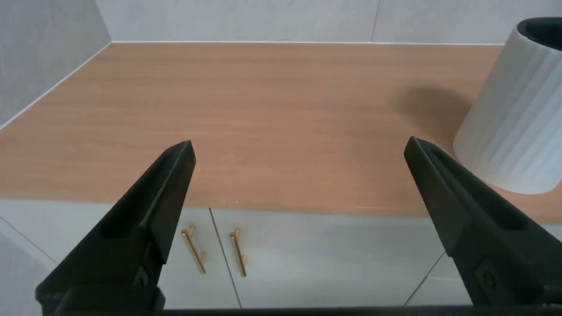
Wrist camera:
[INFO] the holder at (518,114) distance from lens: 33.5 cm.
[INFO] front-most of the point at (515,90), the point at (221,128): The point at (515,90).
[INFO] depth to the point at (322,272): 55.1 cm.
